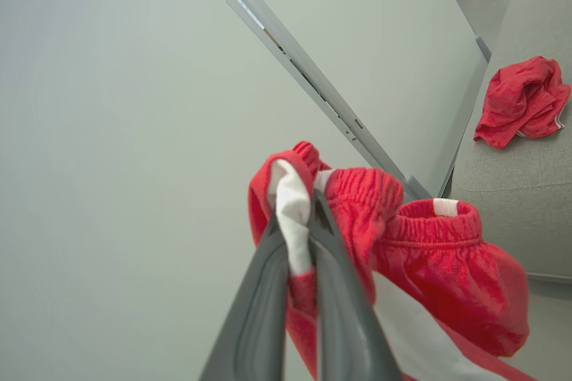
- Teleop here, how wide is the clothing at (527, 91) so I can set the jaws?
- Maybe 112 millimeters.
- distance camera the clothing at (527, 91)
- The camera is 410 millimeters from the clothing at (527, 91).
